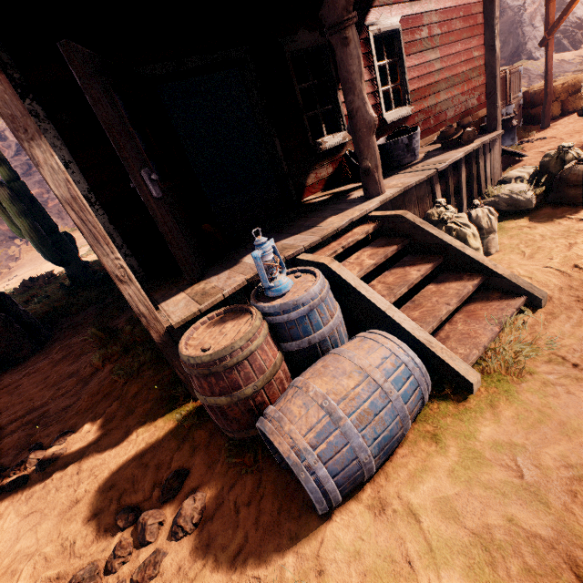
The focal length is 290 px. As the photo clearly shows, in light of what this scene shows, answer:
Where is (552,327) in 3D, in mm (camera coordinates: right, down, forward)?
(2090, 288, 2334)

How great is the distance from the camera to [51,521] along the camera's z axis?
7.31ft

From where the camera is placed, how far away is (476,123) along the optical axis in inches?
319

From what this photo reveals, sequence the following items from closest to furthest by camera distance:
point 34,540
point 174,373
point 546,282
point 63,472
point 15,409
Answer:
point 34,540 → point 63,472 → point 546,282 → point 174,373 → point 15,409

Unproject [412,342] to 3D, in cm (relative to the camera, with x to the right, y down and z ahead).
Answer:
(95, 40, 230)

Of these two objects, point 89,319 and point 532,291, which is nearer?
point 532,291

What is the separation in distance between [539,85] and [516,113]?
1.22 metres

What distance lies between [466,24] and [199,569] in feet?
34.5

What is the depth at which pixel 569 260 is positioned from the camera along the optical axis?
3045 mm

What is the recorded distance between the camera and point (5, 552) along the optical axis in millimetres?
2141

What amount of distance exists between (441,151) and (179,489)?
5.83 meters

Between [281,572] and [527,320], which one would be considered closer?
[281,572]

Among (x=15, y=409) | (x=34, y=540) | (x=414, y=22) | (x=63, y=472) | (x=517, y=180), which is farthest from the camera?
(x=414, y=22)

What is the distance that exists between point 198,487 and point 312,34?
627 cm

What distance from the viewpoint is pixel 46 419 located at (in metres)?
3.47

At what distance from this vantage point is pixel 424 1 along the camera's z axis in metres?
6.00

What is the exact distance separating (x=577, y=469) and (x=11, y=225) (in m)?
11.9

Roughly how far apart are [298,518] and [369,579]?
0.46 metres

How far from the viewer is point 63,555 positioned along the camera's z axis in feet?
6.46

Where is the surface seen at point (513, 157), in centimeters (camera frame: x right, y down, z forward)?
(502, -304, 659)

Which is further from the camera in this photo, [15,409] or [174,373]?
[15,409]

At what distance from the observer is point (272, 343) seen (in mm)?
2076

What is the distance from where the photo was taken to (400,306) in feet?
10.7
